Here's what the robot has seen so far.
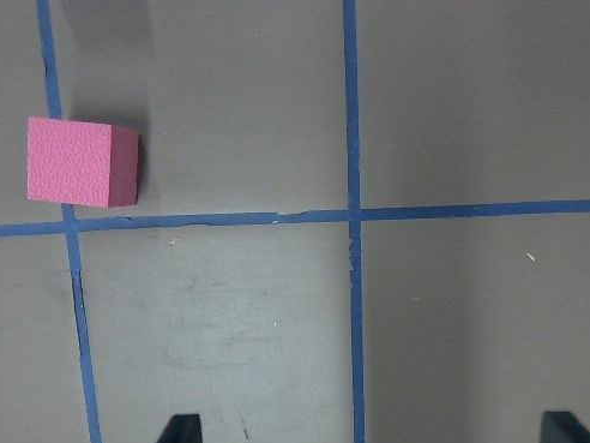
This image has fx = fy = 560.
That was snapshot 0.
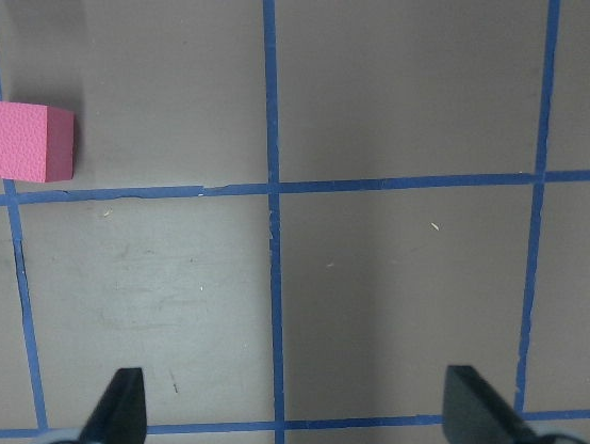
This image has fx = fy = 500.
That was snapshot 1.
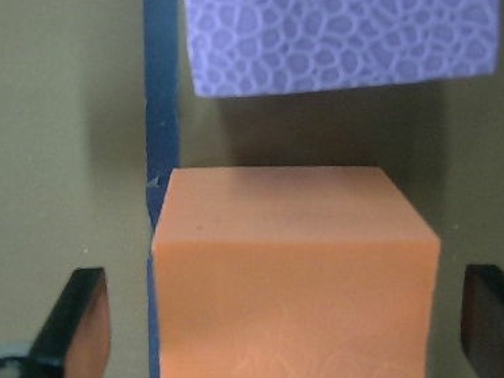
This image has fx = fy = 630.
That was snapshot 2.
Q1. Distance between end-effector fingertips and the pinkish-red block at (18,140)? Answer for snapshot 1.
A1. 12.8 inches.

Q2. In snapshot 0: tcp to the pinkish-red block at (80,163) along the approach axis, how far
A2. 10.2 inches.

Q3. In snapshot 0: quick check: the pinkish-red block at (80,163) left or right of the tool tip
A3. Left.

